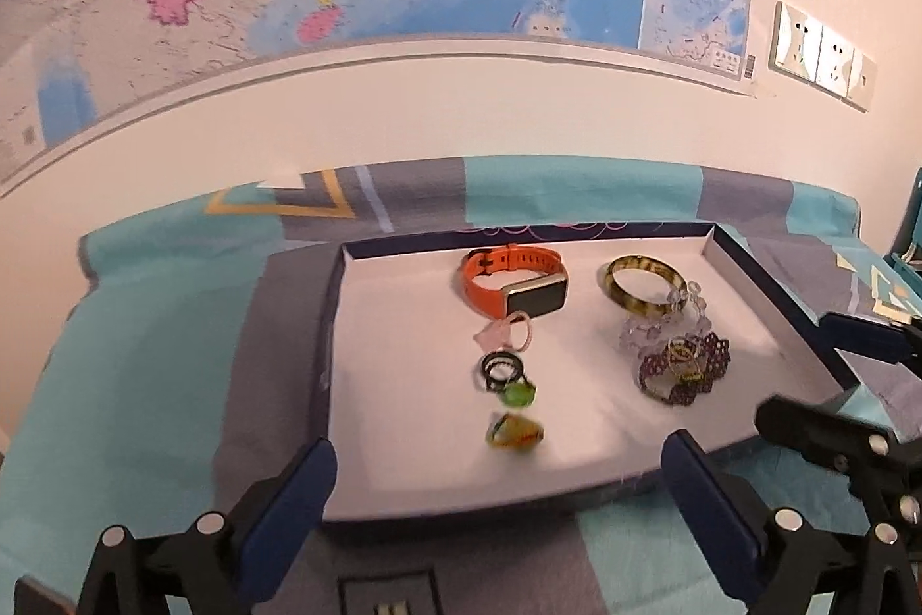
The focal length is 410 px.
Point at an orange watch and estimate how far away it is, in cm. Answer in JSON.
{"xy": [536, 297], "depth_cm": 23.5}
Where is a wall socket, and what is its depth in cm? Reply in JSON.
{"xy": [795, 50], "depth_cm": 28.9}
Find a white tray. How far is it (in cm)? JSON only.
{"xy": [412, 413], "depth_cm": 19.1}
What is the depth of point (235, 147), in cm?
28.1
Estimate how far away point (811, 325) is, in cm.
21.3
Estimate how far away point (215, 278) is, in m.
0.276
